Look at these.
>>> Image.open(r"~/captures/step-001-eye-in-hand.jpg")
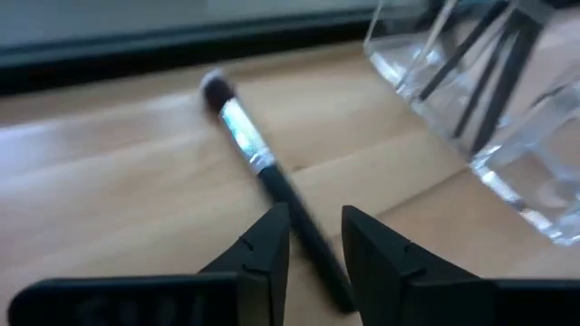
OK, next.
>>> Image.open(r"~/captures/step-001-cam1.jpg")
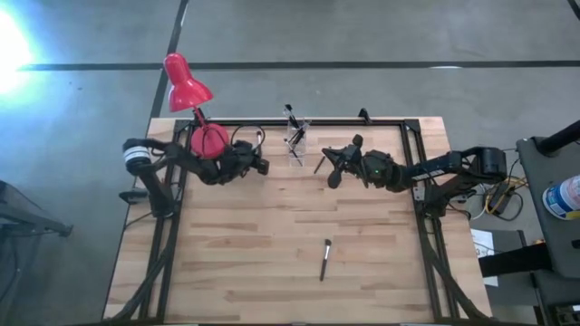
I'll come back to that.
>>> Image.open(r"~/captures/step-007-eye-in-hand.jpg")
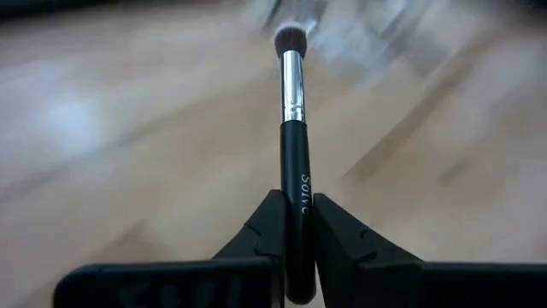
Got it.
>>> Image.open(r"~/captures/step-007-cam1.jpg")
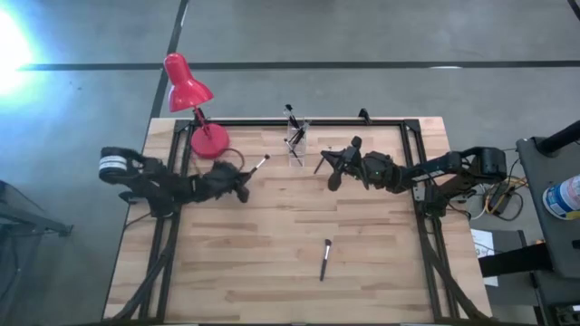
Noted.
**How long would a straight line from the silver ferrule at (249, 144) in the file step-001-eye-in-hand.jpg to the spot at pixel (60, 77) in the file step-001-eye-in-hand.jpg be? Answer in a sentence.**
From the silver ferrule at (249, 144) in the file step-001-eye-in-hand.jpg to the spot at pixel (60, 77) in the file step-001-eye-in-hand.jpg it is 11.5cm.

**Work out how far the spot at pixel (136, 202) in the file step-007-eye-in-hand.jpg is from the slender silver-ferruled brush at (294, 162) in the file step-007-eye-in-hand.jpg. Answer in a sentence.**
A string stretched from the spot at pixel (136, 202) in the file step-007-eye-in-hand.jpg to the slender silver-ferruled brush at (294, 162) in the file step-007-eye-in-hand.jpg would measure 7.6cm.

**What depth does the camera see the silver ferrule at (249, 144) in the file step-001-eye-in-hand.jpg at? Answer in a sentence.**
Along the camera's viewing axis, the silver ferrule at (249, 144) in the file step-001-eye-in-hand.jpg is 15.0cm out.

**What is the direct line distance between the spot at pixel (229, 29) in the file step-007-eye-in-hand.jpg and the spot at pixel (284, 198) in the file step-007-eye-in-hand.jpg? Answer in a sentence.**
The segment joining the spot at pixel (229, 29) in the file step-007-eye-in-hand.jpg and the spot at pixel (284, 198) in the file step-007-eye-in-hand.jpg has a length of 18.6cm.

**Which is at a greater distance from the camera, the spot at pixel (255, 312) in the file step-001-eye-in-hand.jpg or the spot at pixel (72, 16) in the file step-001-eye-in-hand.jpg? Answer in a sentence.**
Of the spot at pixel (255, 312) in the file step-001-eye-in-hand.jpg and the spot at pixel (72, 16) in the file step-001-eye-in-hand.jpg, the camera is farther from the spot at pixel (72, 16) in the file step-001-eye-in-hand.jpg.

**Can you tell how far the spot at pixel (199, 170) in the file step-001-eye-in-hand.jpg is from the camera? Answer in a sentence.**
The spot at pixel (199, 170) in the file step-001-eye-in-hand.jpg has a depth from the camera of 14.7cm.

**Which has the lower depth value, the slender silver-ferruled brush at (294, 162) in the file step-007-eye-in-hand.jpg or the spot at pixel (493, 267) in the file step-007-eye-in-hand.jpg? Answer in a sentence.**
The slender silver-ferruled brush at (294, 162) in the file step-007-eye-in-hand.jpg and the spot at pixel (493, 267) in the file step-007-eye-in-hand.jpg differ in depth, and the closer of them is the spot at pixel (493, 267) in the file step-007-eye-in-hand.jpg.

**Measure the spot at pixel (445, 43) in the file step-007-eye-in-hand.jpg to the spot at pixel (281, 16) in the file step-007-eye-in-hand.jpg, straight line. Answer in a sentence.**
A string stretched from the spot at pixel (445, 43) in the file step-007-eye-in-hand.jpg to the spot at pixel (281, 16) in the file step-007-eye-in-hand.jpg would measure 17.8cm.

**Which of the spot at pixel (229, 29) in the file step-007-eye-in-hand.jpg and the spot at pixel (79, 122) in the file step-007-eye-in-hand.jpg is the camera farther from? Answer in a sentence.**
For the spot at pixel (229, 29) in the file step-007-eye-in-hand.jpg versus the spot at pixel (79, 122) in the file step-007-eye-in-hand.jpg, the deeper object is the spot at pixel (229, 29) in the file step-007-eye-in-hand.jpg.

